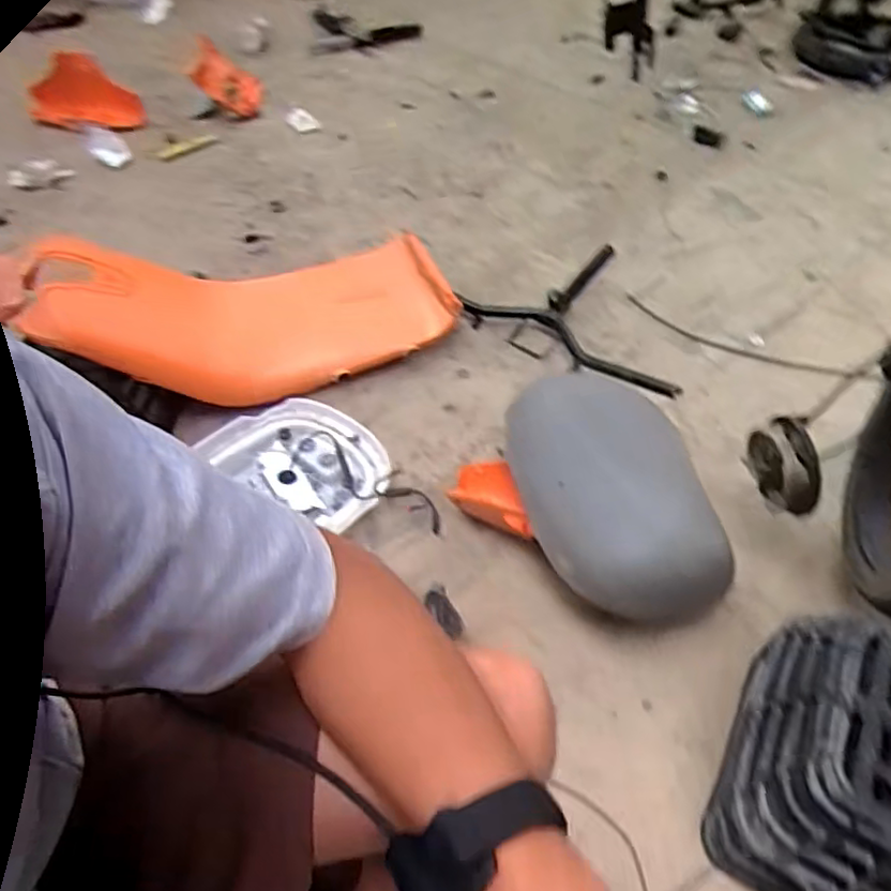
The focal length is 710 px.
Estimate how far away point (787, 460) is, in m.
0.85
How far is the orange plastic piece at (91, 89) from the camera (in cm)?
158.4
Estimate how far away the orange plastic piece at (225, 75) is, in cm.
167.9
